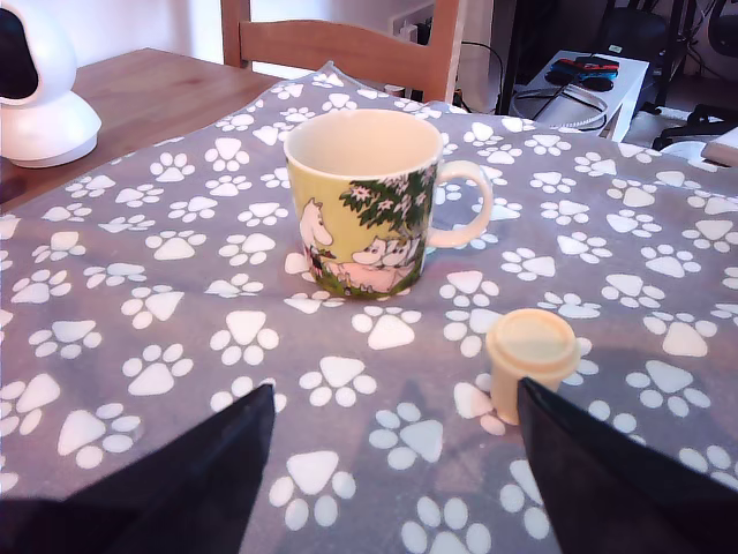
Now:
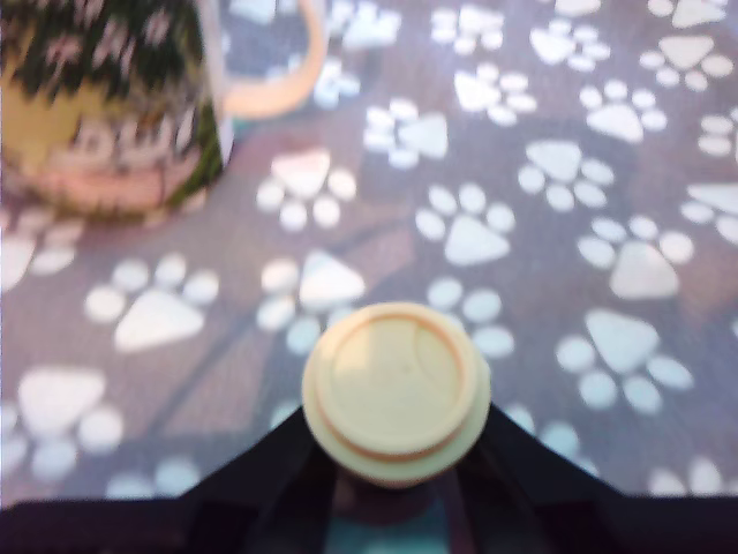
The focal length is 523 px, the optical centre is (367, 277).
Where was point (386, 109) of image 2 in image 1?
[515, 251]
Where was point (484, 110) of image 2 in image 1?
[578, 255]
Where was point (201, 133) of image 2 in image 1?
[417, 254]
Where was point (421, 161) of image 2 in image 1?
[538, 278]
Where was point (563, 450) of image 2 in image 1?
[625, 430]
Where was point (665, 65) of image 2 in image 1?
[700, 236]
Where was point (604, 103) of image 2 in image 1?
[658, 255]
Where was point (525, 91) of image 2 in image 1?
[604, 247]
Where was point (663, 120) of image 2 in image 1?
[698, 266]
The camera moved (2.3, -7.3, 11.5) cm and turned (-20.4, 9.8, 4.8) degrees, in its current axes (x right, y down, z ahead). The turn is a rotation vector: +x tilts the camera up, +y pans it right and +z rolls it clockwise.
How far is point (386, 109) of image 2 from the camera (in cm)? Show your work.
Match in image 1: (515, 251)
Lens distortion: small
Without the rotation = (515, 251) rotated by (20.4, -9.8, -4.8) degrees = (419, 47)
Disparity in y = 47 − 109 = -62 px
Pixels from centre = 47 − 277 = -230 px
Depth = (focal length × move down − pixels from centre × move ahead) ÷ disparity = (523 × (-7.3) − (-230) × 11.5) ÷ (-62) = (-3817.9 − (-2645)) ÷ (-62) = -1172.9 ÷ (-62) = 18.9 cm
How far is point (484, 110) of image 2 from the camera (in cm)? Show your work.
Match in image 1: (578, 255)
Lens distortion: small
Without the rotation = (578, 255) rotated by (20.4, -9.8, -4.8) degrees = (482, 48)
Disparity in y = 48 − 110 = -62 px
Pixels from centre = 48 − 277 = -229 px
Depth = (focal length × move down − pixels from centre × move ahead) ÷ disparity = (523 × (-7.3) − (-229) × 11.5) ÷ (-62) = (-3817.9 − (-2633.5)) ÷ (-62) = -1184.4 ÷ (-62) = 19.1 cm
